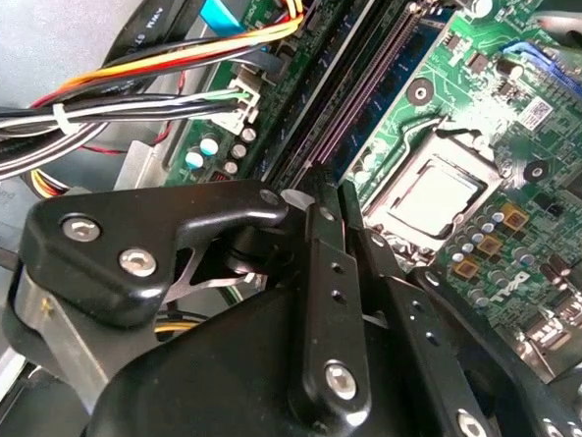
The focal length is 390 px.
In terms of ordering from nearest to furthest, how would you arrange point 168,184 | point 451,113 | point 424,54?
1. point 424,54
2. point 451,113
3. point 168,184

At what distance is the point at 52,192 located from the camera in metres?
0.17

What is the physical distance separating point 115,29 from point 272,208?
12.0 centimetres

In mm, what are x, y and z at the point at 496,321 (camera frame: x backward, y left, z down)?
(-244, -131, 66)

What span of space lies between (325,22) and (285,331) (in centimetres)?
11.9

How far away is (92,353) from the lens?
66mm

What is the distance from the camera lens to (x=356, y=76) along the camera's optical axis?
6.23 inches

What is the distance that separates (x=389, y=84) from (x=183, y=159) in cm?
9.9

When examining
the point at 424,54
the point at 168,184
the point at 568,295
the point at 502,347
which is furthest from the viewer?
the point at 568,295

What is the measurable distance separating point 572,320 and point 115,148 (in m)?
0.28

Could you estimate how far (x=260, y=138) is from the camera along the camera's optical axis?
169mm

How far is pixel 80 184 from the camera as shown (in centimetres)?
20.4

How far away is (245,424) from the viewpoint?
0.199ft

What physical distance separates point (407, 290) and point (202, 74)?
0.13 metres

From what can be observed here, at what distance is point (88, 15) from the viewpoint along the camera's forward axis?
6.58 inches

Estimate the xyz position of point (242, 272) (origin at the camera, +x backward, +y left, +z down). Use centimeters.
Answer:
(-11.6, 1.4, 1.6)

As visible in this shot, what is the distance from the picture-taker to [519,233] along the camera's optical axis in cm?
20.6

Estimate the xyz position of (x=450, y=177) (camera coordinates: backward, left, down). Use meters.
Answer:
(-0.184, -0.077, -0.020)

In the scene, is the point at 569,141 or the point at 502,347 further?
the point at 569,141

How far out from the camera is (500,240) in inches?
8.14

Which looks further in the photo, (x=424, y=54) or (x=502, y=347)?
(x=424, y=54)

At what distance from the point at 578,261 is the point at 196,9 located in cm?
23.4

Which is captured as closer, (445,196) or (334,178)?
(334,178)
